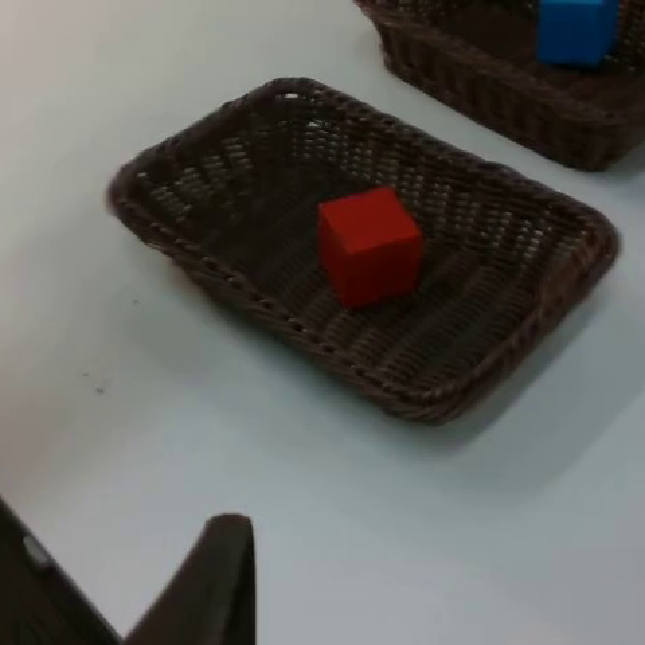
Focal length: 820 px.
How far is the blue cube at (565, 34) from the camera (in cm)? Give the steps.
Physical size ≈ 6.0 cm
Edges: (538, 34), (616, 34)
Size in pixels = 616 - 538 = 78 px
Depth = focal length * physical size / size in pixels = 820 * 6.0 / 78 = 63.1 cm
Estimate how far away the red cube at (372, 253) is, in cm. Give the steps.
Physical size ≈ 6.9 cm
Edges: (356, 193), (384, 298)
Size in pixels = sqrt((384 - 356)^2 + (298 - 193)^2) = 109 px
Depth = focal length * physical size / size in pixels = 820 * 6.9 / 109 = 51.9 cm
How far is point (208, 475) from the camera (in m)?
0.462
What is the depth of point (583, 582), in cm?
40.9
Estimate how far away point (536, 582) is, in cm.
41.0
